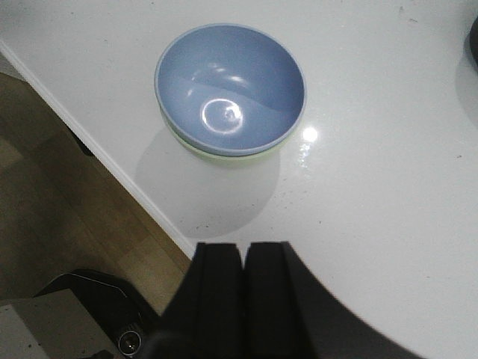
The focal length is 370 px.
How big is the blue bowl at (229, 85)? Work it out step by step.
True size ≈ 13.4 cm
Edges: (155, 90), (304, 90)
Size in pixels = 304 - 155 = 149 px
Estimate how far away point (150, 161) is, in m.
0.370
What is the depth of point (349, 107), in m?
0.409
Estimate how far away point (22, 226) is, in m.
1.109
